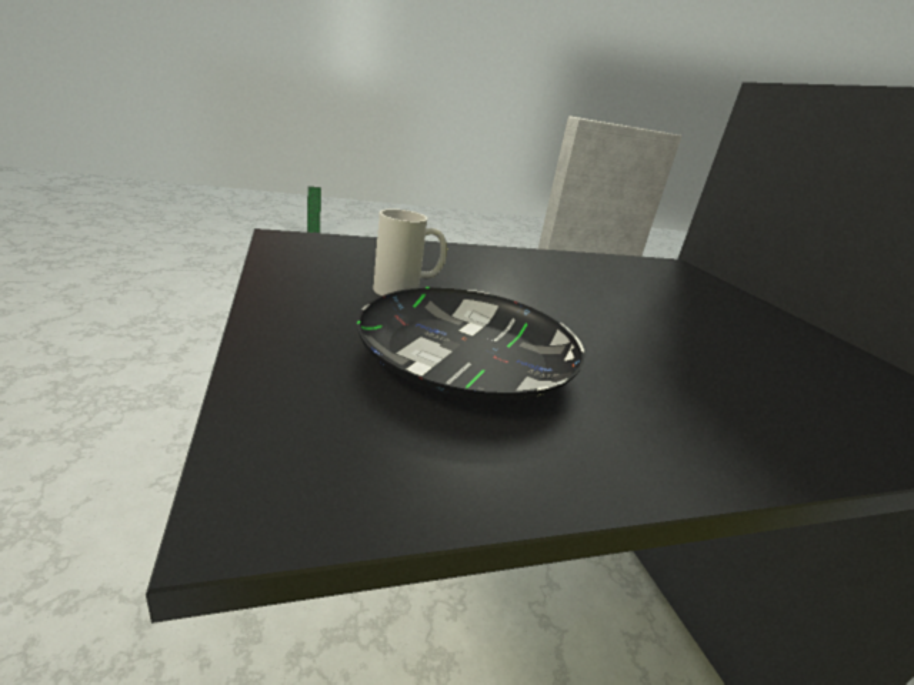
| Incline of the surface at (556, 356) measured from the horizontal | 27° |
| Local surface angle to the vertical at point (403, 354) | 89° |
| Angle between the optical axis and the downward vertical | 63° |
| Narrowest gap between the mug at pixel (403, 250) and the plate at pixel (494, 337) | 1.5 inches |
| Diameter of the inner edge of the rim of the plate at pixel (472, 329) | 10.2 inches |
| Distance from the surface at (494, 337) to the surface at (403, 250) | 7.0 inches |
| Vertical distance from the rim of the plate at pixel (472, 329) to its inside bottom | 1.1 inches |
